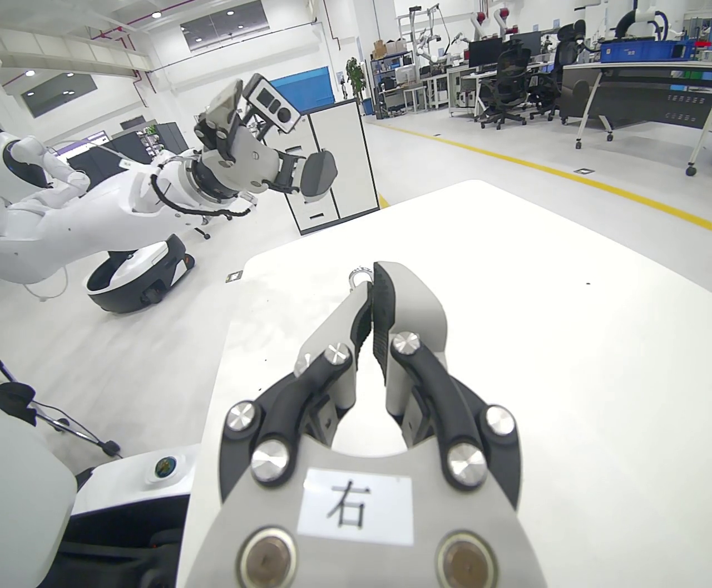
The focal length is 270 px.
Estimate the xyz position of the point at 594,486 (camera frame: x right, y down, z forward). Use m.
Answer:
(0.155, 0.139, 0.171)

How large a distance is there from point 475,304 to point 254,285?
420 millimetres

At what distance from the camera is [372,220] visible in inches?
23.88

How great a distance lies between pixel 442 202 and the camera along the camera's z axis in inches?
22.57

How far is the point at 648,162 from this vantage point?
6.215 feet

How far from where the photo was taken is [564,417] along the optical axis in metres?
0.210

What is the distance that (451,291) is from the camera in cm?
36.0

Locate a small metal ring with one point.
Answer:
(360,274)

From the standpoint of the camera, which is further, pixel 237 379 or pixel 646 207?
pixel 646 207

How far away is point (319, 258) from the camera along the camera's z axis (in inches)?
21.35

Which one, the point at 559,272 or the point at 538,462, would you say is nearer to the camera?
the point at 538,462

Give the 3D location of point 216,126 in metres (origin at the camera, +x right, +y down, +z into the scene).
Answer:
(-0.154, -0.160, 0.259)

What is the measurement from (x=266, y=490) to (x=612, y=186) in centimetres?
251.5

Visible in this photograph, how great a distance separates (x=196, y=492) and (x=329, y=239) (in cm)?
47.7

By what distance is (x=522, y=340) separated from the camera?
0.274 metres

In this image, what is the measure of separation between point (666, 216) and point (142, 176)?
224.8 cm

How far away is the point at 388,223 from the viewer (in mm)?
570

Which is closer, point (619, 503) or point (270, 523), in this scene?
point (270, 523)
